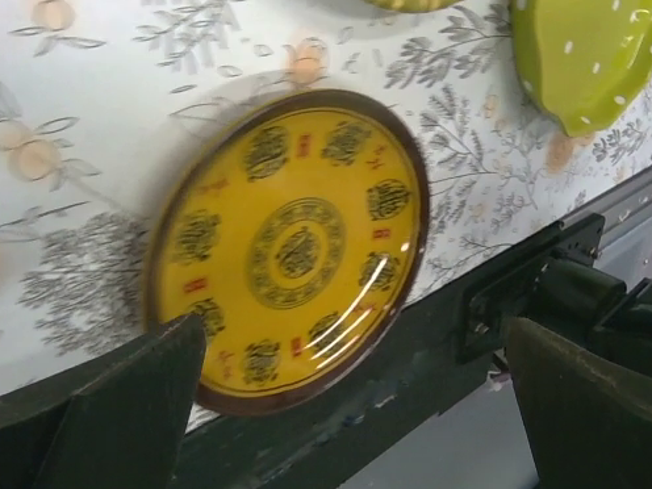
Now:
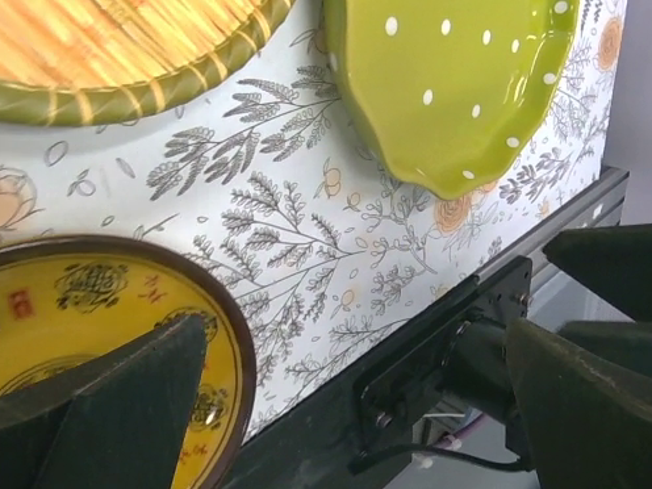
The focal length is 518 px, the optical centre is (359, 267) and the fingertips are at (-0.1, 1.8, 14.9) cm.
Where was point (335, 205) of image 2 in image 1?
[488, 127]
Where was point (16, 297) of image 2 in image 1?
[303, 139]
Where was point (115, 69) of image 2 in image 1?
out of view
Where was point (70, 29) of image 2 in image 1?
out of view
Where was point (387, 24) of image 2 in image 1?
out of view
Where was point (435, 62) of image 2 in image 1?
[579, 18]
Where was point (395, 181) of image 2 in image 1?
[533, 115]
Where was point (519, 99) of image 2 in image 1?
[628, 64]
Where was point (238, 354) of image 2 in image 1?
[417, 230]
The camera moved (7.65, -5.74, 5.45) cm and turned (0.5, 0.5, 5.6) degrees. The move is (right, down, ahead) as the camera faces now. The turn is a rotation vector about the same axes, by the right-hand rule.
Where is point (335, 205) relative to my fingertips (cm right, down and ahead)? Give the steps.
In image 1: (488, 127)
Lens distortion: small
Corrected for the turn = (488, 127) rotated by (-0.5, -0.5, -5.6) degrees = (469, 120)
Parallax in x = 469 - 335 = 134 px
Pixels from centre = 469 - 359 = 110 px
Depth = (focal length * move right - pixels from centre * move ahead) / parallax = (518 * 7.65 - 110 * 5.45) / 134 = (3962.7 - 599.5) / 134 = 3363.2 / 134 = 25.1 cm
Right of the camera = (x - centre x) * depth / focal length = (335 - 359) * 25.1 / 518 = -1.2 cm
Down from the camera = (y - centre y) * depth / focal length = (205 - 267) * 25.1 / 518 = -3.0 cm
From the fingertips = (right, down, depth) - fingertips = (-1.2, -3.0, 25.1) - (-0.1, 1.8, 14.9) = (-1.1, -4.8, 10.2) cm
If I closed now, would that point be between the fingertips? no
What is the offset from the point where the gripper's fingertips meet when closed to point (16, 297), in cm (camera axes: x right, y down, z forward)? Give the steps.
In image 1: (303, 139)
Lens distortion: small
Corrected for the turn = (303, 139) rotated by (-0.5, -0.5, -5.6) degrees = (287, 150)
Parallax in x = 287 - 16 = 271 px
Pixels from centre = 287 - 359 = -72 px
Depth = (focal length * move right - pixels from centre * move ahead) / parallax = (518 * 7.65 - (-72) * 5.45) / 271 = (3962.7 - (-392.4)) / 271 = 4355.1 / 271 = 16.1 cm
Right of the camera = (x - centre x) * depth / focal length = (16 - 359) * 16.1 / 518 = -10.7 cm
Down from the camera = (y - centre y) * depth / focal length = (297 - 267) * 16.1 / 518 = 0.9 cm
From the fingertips = (right, down, depth) - fingertips = (-10.7, 0.9, 16.1) - (-0.1, 1.8, 14.9) = (-10.6, -0.9, 1.2) cm
If I closed now, would that point be between the fingertips? no
